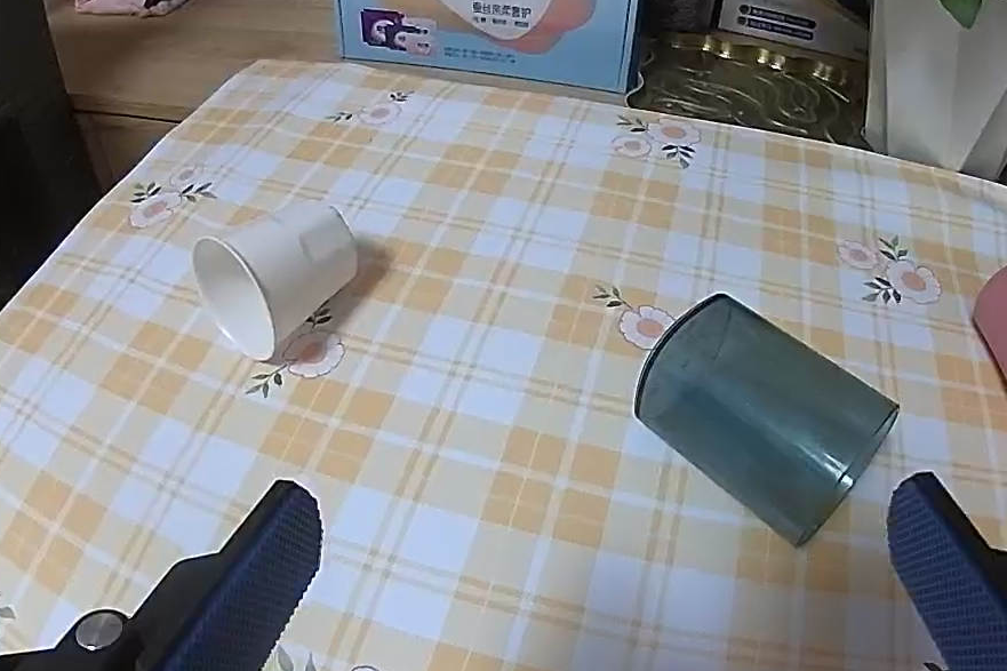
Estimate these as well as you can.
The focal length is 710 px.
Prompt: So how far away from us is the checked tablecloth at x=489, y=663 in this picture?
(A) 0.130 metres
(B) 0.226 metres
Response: B

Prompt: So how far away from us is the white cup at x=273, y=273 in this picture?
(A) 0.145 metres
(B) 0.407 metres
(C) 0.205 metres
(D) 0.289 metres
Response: D

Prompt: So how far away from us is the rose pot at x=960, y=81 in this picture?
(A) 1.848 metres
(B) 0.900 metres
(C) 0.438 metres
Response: C

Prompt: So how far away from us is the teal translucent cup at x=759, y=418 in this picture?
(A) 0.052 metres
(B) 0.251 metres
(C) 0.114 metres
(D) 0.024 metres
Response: B

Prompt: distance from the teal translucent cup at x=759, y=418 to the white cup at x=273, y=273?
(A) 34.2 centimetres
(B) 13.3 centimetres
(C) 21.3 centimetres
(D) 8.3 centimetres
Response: C

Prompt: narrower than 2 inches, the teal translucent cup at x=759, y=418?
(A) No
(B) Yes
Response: A

